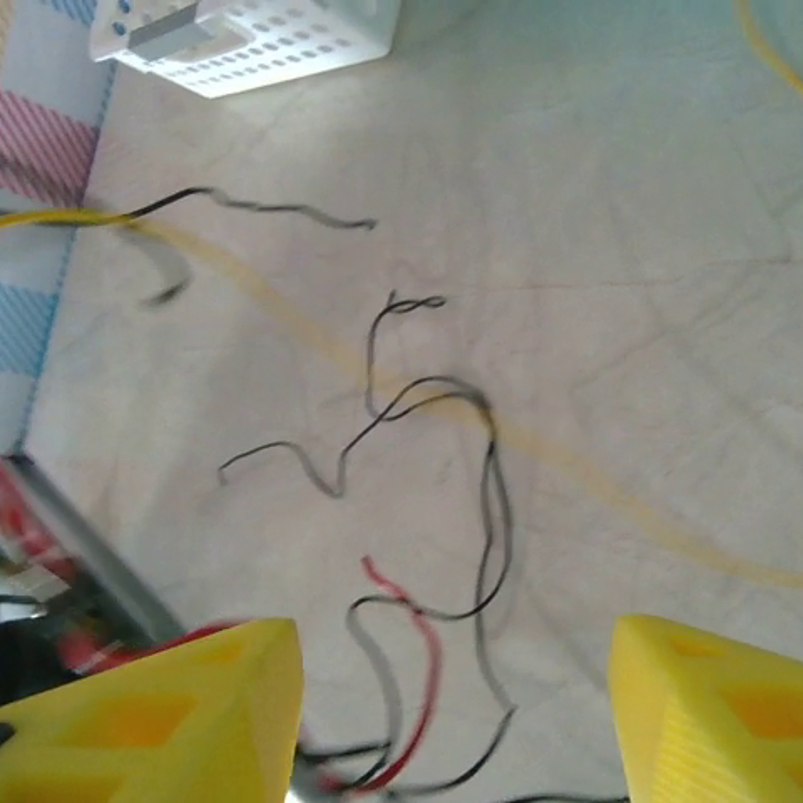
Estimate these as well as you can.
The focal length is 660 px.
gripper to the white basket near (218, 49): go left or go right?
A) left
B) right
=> A) left
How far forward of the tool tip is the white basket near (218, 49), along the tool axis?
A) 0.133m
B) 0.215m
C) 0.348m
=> C) 0.348m
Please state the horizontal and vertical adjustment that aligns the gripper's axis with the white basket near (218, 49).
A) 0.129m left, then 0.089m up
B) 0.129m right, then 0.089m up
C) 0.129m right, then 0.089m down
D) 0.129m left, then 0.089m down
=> A) 0.129m left, then 0.089m up
